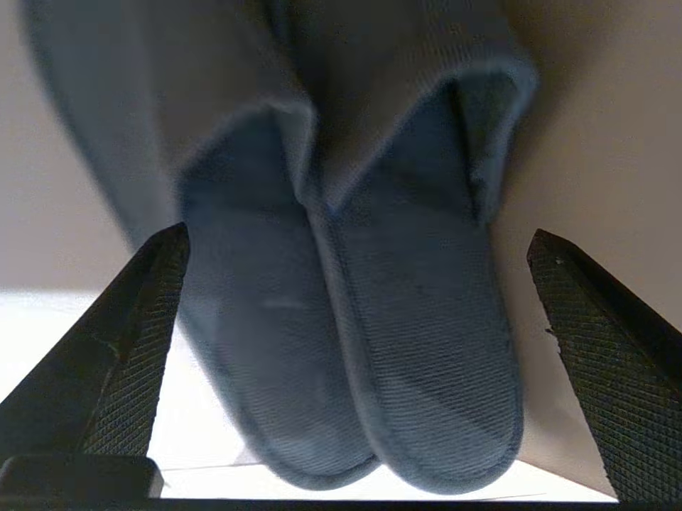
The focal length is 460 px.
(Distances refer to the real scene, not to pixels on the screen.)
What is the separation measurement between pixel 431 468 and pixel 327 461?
4.1 cm

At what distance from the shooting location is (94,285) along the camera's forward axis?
0.18 meters

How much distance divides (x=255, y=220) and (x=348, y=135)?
2.03 inches

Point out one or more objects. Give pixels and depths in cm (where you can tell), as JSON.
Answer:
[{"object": "beige wall", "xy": [651, 142]}, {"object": "slippers", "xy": [361, 319], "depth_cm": 18.8}]

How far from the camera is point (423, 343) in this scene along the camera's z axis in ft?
0.63

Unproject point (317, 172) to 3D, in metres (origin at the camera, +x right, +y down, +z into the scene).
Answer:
(-0.011, -0.035, 0.193)

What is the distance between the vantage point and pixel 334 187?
7.46 inches

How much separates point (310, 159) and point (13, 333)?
0.14 m

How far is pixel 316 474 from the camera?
0.18 metres

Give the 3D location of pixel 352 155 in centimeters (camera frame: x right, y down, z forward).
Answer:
(0.4, -3.9, 18.2)

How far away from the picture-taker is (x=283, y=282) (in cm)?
18.9

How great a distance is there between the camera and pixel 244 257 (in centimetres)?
18.7

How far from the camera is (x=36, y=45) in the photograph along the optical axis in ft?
0.62

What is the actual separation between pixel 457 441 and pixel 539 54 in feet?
0.56

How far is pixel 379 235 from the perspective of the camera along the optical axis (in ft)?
0.65
